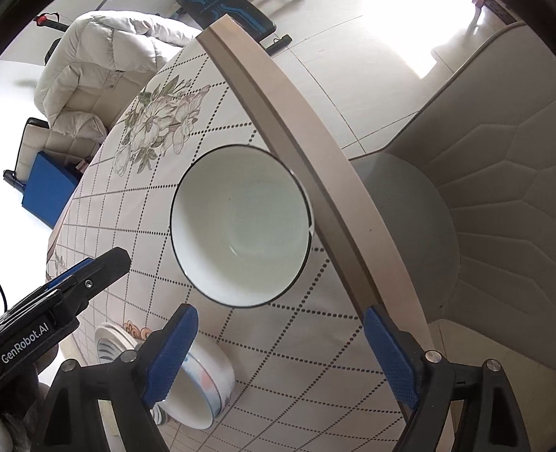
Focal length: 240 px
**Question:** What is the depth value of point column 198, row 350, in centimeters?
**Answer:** 19.7

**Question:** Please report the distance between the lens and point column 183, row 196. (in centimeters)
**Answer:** 17.8

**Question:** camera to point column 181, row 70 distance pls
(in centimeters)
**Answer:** 24.5

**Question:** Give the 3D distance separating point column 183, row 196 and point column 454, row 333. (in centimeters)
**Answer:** 105.1

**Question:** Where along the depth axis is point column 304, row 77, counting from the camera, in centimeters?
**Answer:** 91.1

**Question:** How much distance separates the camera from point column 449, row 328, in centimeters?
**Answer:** 70.8

